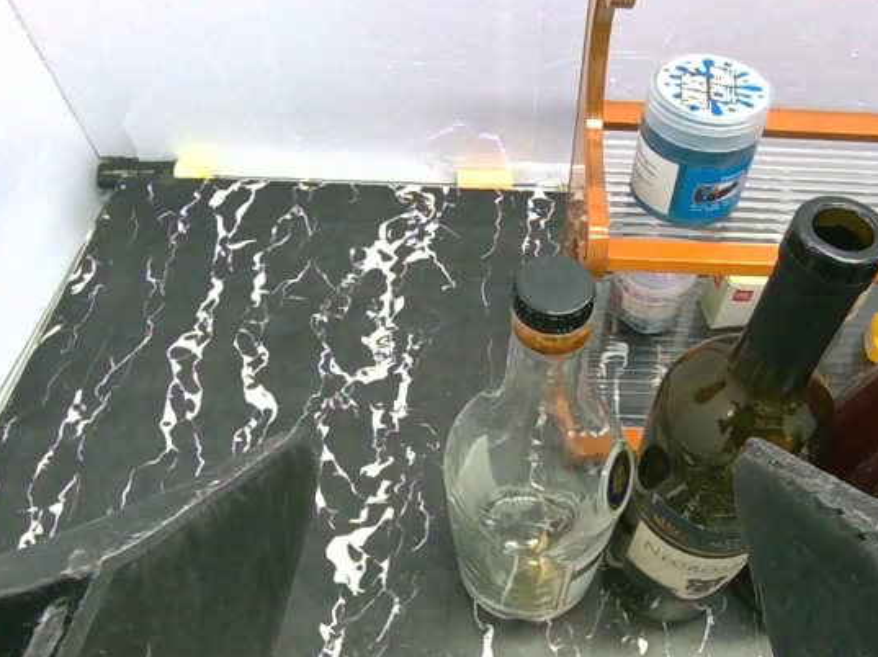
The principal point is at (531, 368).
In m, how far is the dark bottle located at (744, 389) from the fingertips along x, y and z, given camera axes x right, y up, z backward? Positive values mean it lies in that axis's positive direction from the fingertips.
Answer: (0.082, 0.010, -0.115)
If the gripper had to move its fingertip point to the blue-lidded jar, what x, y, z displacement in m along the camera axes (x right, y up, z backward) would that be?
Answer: (0.094, 0.157, -0.211)
